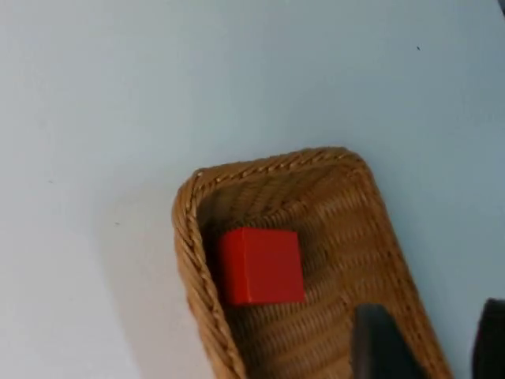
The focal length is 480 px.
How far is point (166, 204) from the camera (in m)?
0.372
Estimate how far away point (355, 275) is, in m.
0.423
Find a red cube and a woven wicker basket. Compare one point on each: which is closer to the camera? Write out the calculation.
Red cube: at (260, 270), depth ≈ 33.8 cm
Woven wicker basket: at (318, 193), depth ≈ 42.4 cm
Comparison: 33.8 < 42.4
Closer to the camera: red cube
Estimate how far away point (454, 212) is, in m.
0.557
